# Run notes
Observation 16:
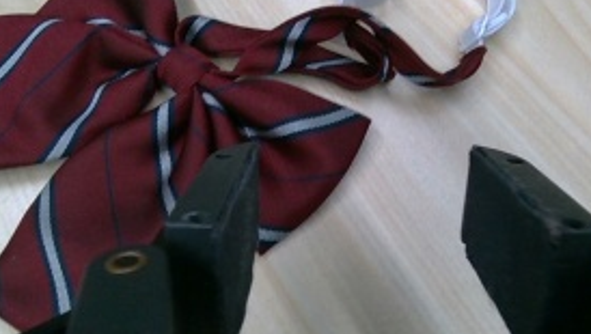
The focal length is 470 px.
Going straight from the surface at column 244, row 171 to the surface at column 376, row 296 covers 3.3 inches.
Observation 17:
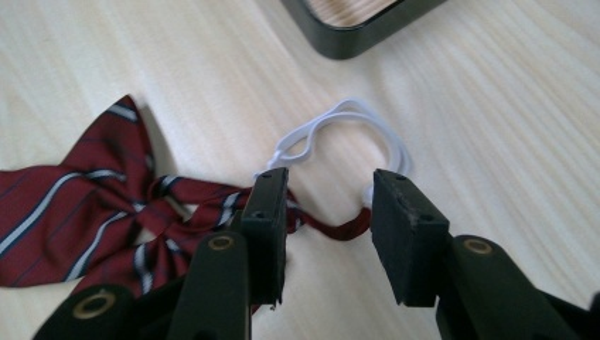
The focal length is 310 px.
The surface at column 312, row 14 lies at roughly 5.5 inches from the camera.
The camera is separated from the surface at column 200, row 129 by 6.6 inches.
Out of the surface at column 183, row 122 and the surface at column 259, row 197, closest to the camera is the surface at column 259, row 197.
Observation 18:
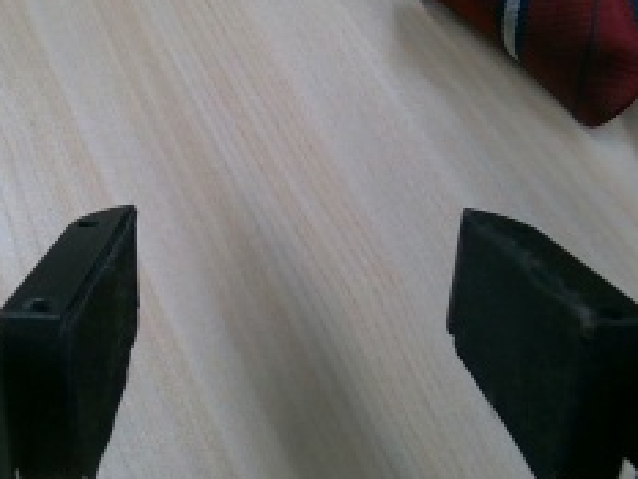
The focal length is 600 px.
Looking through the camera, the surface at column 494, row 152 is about 6.5 inches away.
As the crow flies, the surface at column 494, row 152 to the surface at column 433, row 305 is 1.8 inches.
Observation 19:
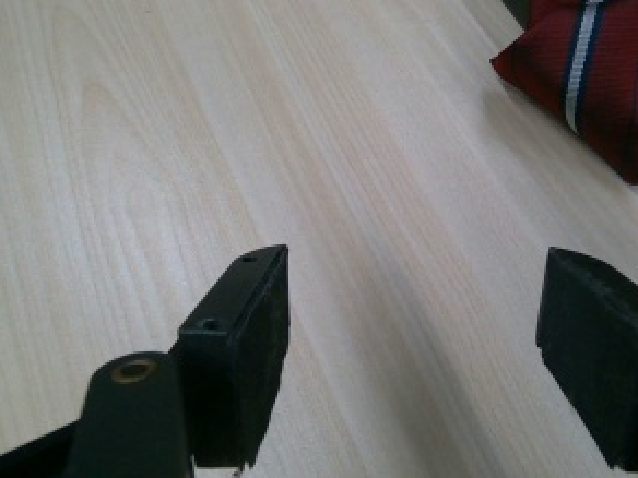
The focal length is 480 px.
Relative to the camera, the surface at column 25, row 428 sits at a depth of 6.4 inches.
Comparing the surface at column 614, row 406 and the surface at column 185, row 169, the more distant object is the surface at column 185, row 169.
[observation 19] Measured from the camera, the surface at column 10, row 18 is 8.4 inches away.
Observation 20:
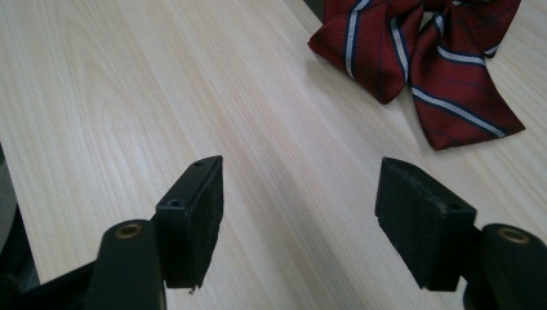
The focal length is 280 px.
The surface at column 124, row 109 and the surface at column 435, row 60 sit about 8.2 inches from each other.
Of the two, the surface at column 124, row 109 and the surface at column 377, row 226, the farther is the surface at column 124, row 109.
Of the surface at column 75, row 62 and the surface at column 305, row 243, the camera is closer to the surface at column 305, row 243.
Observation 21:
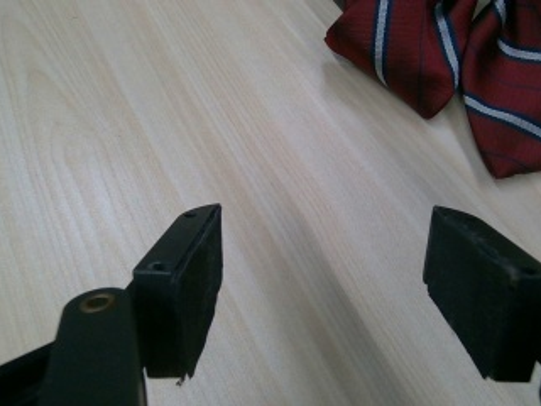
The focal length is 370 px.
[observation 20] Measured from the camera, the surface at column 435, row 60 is 7.1 inches away.
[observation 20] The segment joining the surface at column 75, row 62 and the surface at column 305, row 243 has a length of 7.9 inches.
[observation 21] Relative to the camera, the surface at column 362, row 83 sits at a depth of 7.3 inches.
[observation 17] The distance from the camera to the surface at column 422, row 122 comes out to 6.4 inches.
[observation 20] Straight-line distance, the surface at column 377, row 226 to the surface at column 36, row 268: 7.7 inches.
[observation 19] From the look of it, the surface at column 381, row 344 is 6.0 inches from the camera.
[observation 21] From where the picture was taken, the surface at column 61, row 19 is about 8.3 inches away.
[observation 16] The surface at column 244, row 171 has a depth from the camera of 3.6 inches.
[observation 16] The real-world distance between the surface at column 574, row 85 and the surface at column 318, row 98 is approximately 4.0 inches.
